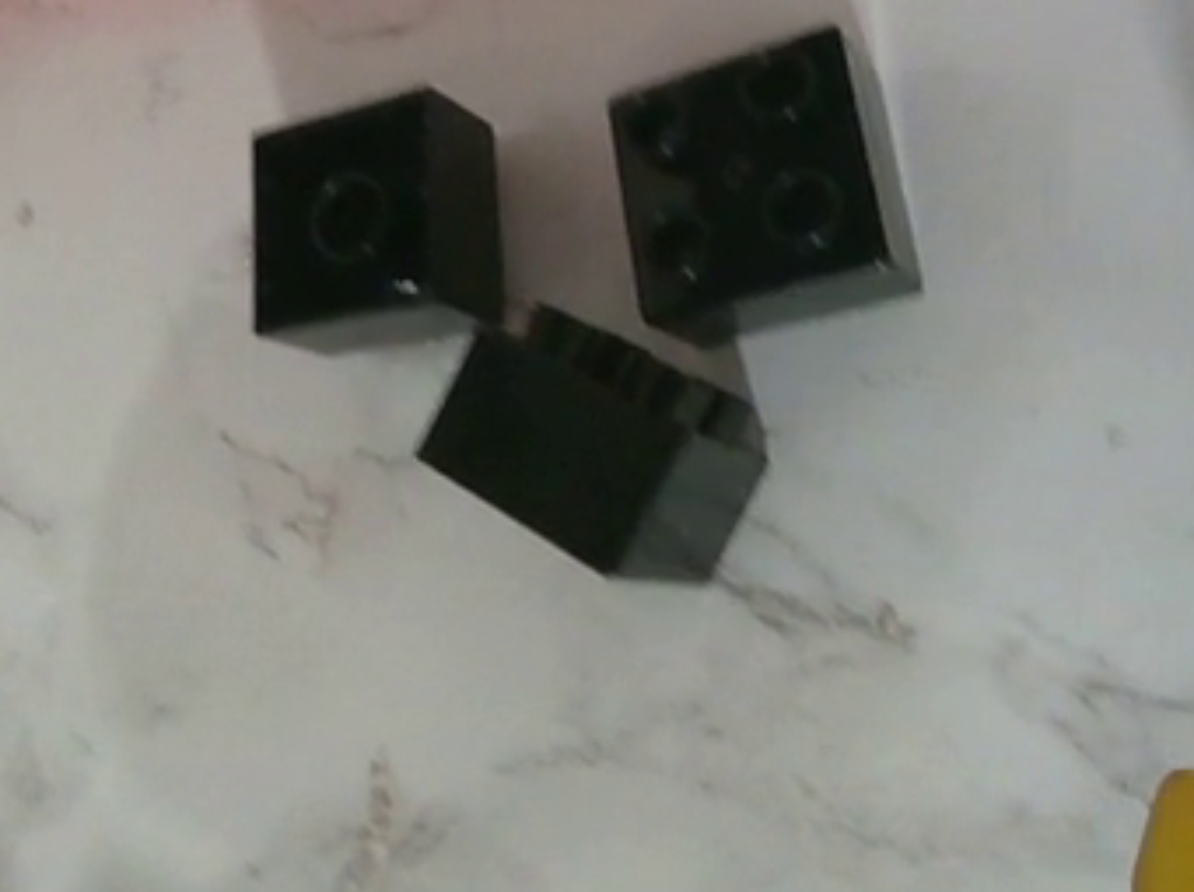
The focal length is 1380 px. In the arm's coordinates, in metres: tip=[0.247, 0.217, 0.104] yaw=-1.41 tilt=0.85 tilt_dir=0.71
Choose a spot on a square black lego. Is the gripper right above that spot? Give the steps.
Square black lego: at (372, 197)
Spot straight below the gripper: (849, 770)
Offset right in the picture: about -0.055 m
Offset up in the picture: about 0.077 m
Picture right, in the arm's axes = (cos(yaw), sin(yaw)) = (cos(-1.41), sin(-1.41)) = (0.160, -0.987)
Picture up, in the arm's axes = (-sin(yaw), cos(yaw)) = (0.987, 0.160)
Move = offset right * picture right + offset up * picture up = -0.055 * (0.160, -0.987) + 0.077 * (0.987, 0.160) = (0.067, 0.067) m
New position = tip + move = (0.247, 0.217) + (0.067, 0.067) = (0.314, 0.284) m
Distance to move = sqrt(0.067^2 + 0.067^2) = 0.095 m
Lined up (within 0.02 m)? 0.095 >= 0.02, so no
